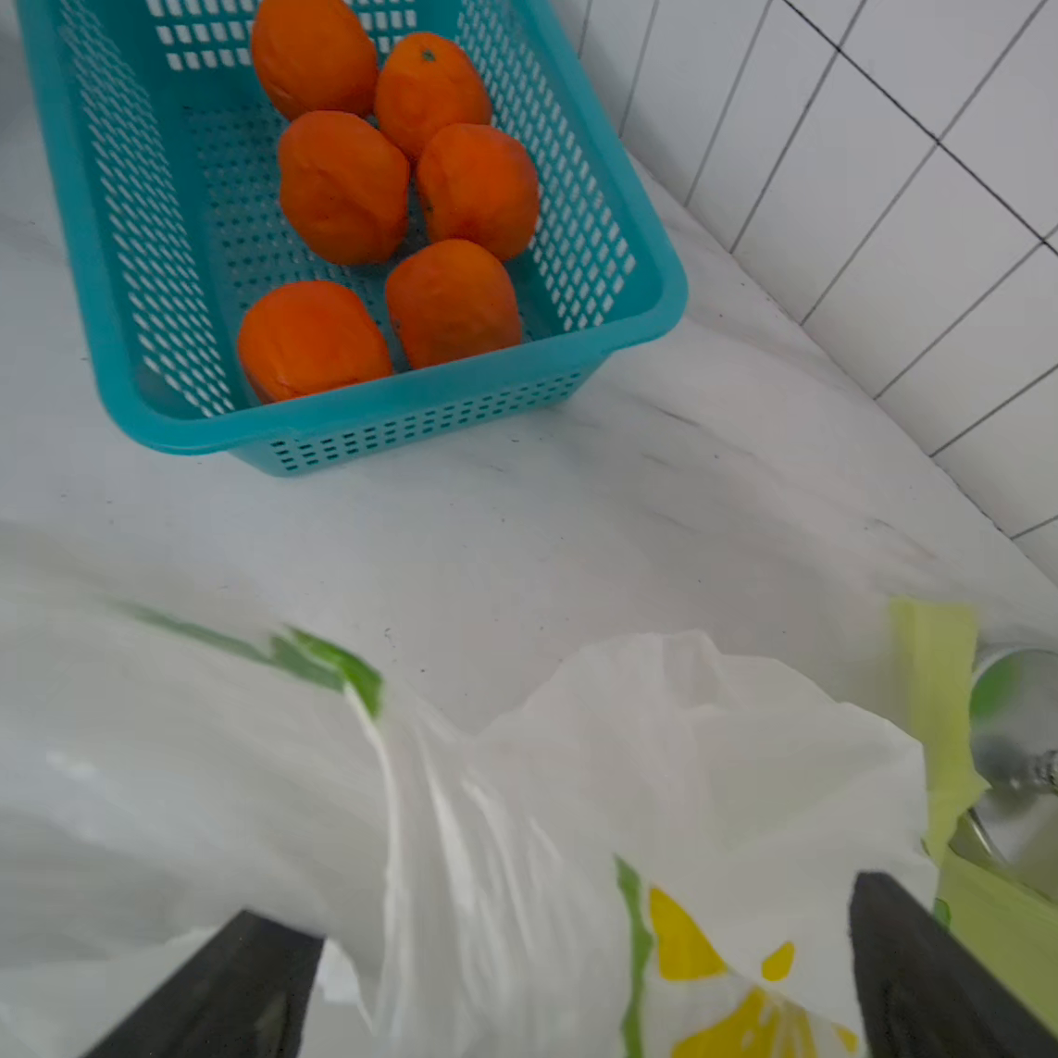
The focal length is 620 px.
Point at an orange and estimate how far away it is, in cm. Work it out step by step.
Position in the image: (452, 294)
Edge pixels: (389, 315), (512, 285)
Apparent size = √((512 - 389)² + (315 - 285)²) = 127 px
Actual size ≈ 6.9 cm
Distance from the camera = focal length × actual size / apparent size = 620 × 6.9 / 127 = 33.7 cm
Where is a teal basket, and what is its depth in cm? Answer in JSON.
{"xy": [161, 125], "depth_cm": 39.4}
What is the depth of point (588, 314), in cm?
37.4
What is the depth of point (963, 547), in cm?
41.5
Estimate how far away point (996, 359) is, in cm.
38.7
